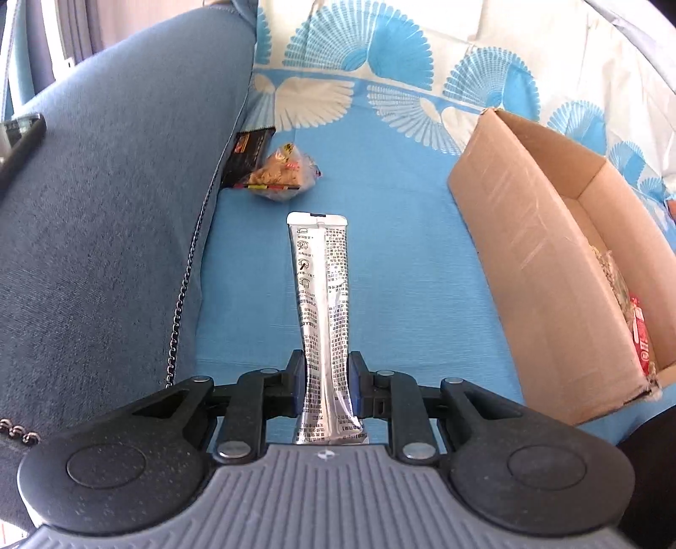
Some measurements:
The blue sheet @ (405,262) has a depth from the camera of 30.8 centimetres.
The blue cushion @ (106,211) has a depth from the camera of 12.2 centimetres.
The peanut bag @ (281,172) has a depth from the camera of 29.7 centimetres.
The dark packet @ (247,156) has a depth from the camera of 35.6 centimetres.
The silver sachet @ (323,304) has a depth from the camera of 15.7 centimetres.
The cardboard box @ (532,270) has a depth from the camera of 24.1 centimetres.
